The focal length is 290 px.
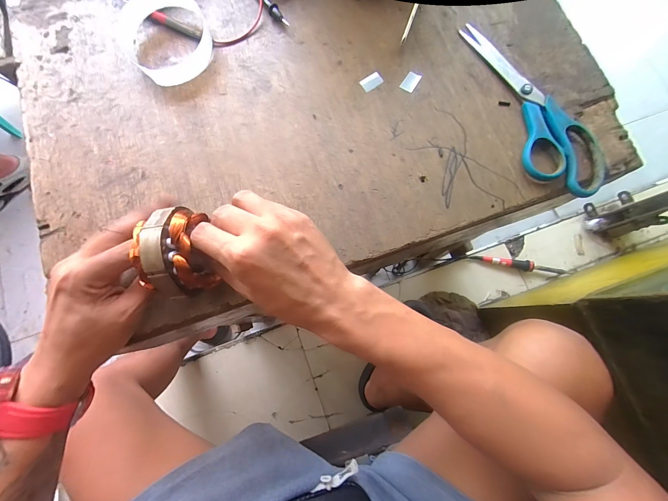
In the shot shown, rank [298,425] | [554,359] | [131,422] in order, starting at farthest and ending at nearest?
[298,425] > [131,422] > [554,359]

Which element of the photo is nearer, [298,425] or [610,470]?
[610,470]

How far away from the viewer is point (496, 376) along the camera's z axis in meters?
0.217

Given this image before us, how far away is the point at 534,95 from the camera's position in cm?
31.8

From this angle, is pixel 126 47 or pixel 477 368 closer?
pixel 477 368

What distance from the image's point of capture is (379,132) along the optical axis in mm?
321

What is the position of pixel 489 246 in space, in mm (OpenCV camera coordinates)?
(422, -11, 782)

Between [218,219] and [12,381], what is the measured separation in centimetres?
20.5

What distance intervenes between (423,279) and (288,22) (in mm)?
627

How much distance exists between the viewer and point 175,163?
320 millimetres

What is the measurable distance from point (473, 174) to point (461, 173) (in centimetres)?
1.2

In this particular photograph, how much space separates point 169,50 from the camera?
1.149ft

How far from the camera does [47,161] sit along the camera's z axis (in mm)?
323

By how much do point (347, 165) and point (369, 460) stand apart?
42.3 centimetres

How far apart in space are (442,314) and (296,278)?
2.075 ft

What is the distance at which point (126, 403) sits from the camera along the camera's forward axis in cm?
40.8

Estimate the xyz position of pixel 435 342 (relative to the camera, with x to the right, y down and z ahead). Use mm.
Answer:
(78, 72, 224)

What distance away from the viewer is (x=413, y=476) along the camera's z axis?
34.7 centimetres

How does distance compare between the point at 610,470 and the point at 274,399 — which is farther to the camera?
the point at 274,399

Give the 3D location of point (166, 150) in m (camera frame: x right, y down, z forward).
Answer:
(-0.187, -0.112, 0.323)

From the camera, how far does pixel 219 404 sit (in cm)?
72.6

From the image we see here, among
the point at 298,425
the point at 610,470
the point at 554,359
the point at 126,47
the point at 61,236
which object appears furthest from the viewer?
the point at 298,425

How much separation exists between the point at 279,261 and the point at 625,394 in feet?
1.655
